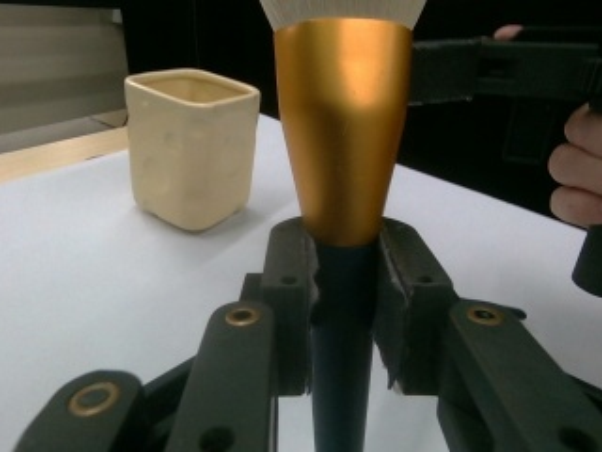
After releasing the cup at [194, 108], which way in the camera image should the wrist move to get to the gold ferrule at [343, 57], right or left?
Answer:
right
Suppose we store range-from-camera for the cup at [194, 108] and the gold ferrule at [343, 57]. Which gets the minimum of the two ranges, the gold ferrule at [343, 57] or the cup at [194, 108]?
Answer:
the gold ferrule
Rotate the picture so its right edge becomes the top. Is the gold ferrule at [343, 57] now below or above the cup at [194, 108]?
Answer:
above
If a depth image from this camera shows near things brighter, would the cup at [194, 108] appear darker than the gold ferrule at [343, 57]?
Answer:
yes
